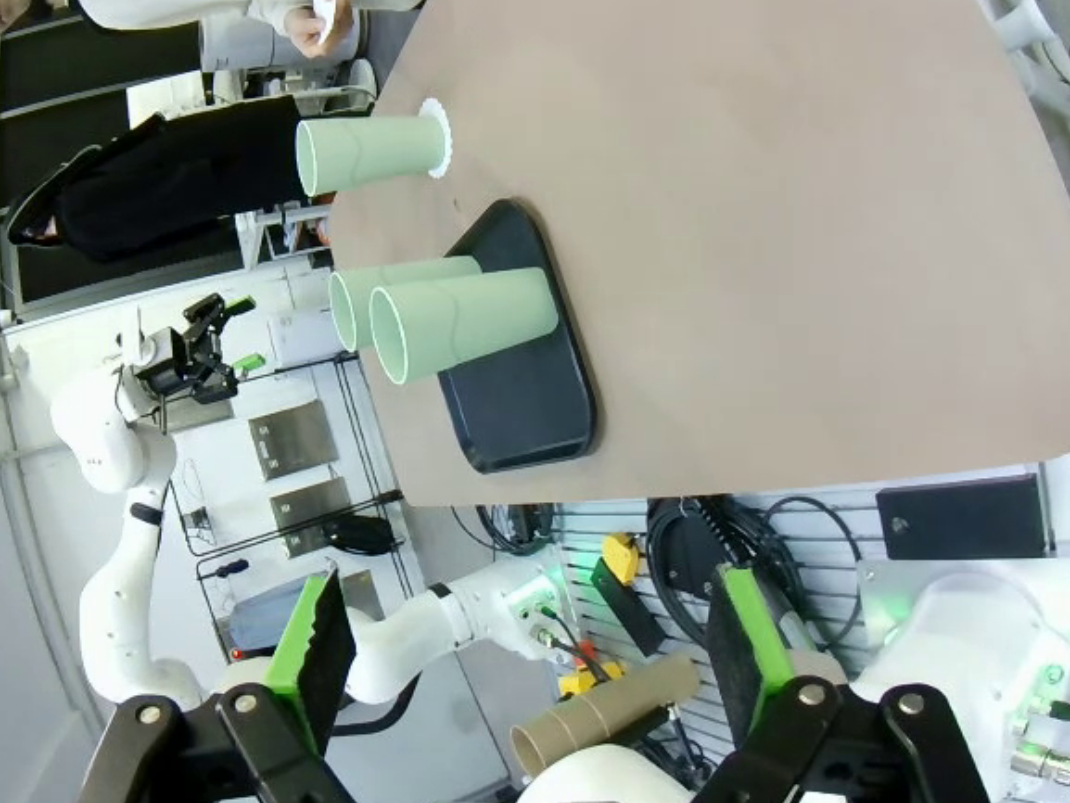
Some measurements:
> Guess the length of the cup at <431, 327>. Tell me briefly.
Lengthwise, the cup at <431, 327> comes in at around 16.9 cm.
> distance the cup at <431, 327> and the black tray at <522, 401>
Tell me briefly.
The distance from the cup at <431, 327> to the black tray at <522, 401> is 20.9 cm.
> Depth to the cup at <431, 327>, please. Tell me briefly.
The cup at <431, 327> sits 54.6 cm from the camera.
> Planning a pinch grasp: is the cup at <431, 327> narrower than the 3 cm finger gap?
no
